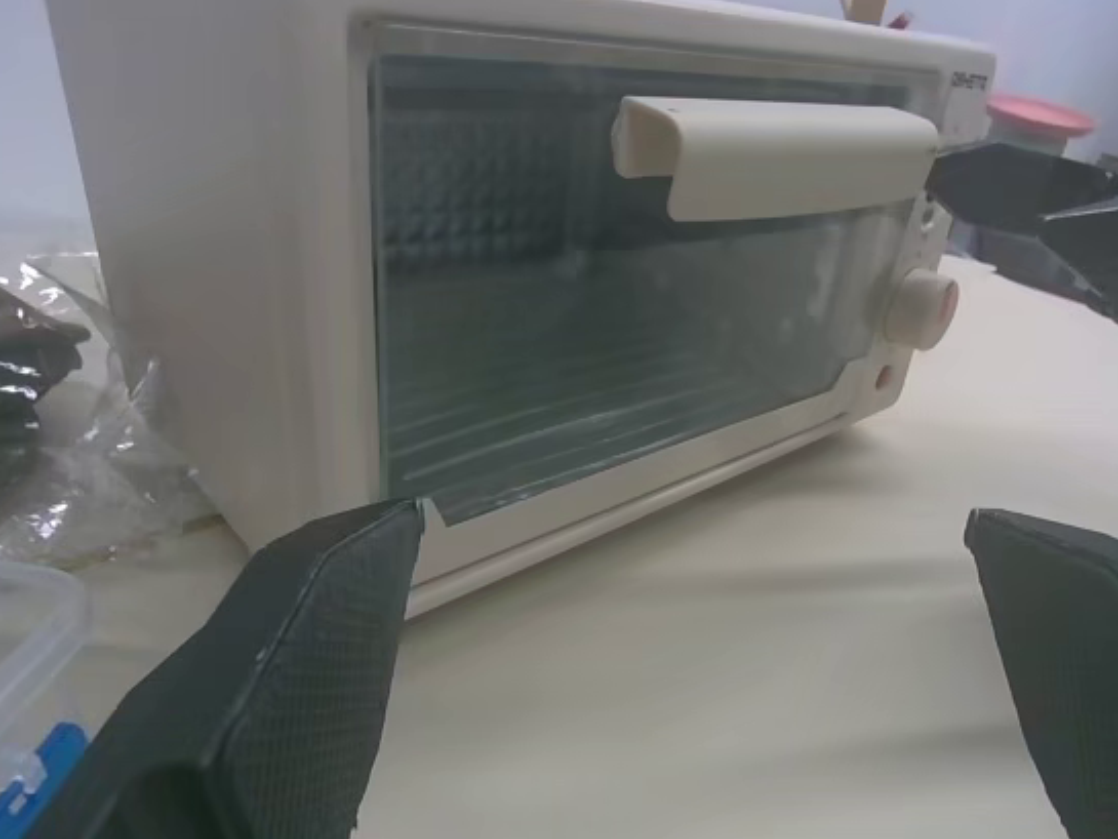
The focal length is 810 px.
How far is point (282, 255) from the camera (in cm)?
16.8
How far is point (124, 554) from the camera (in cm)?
27.5
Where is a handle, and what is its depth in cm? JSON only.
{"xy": [745, 161], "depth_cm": 20.5}
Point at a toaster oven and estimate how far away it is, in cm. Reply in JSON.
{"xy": [335, 249], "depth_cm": 16.5}
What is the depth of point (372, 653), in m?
0.083
